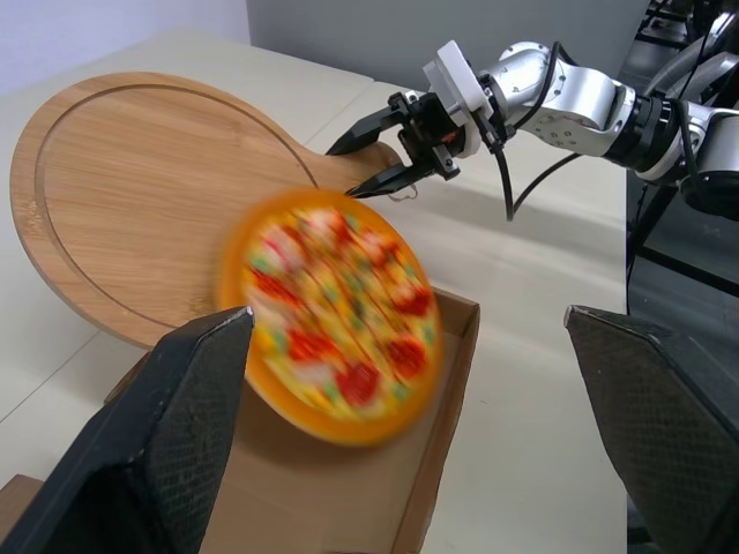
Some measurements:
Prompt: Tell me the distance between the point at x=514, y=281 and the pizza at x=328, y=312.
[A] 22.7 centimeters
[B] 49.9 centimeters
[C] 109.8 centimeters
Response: A

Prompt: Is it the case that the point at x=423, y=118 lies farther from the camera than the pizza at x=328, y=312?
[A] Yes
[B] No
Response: A

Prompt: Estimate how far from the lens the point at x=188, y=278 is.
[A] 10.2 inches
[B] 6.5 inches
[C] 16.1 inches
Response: A

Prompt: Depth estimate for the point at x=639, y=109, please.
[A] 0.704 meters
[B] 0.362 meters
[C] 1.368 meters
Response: B

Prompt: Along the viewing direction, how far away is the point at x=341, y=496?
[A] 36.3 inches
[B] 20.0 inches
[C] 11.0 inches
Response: C

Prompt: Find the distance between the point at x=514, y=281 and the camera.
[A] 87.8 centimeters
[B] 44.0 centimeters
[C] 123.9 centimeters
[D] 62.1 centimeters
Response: B

